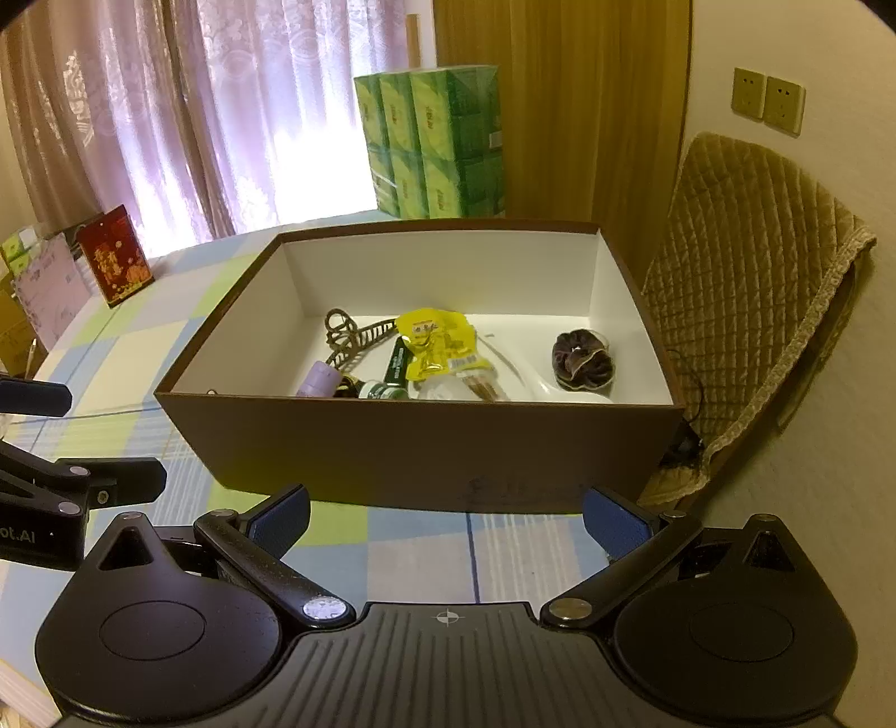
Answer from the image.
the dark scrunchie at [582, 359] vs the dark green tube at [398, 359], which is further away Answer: The dark green tube lies farther out.
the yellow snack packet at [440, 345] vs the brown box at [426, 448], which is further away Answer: The yellow snack packet lies farther out.
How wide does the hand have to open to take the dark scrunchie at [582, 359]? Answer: About 55 mm across.
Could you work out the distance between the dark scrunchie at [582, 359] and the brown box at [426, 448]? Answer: Straight line: 170 mm.
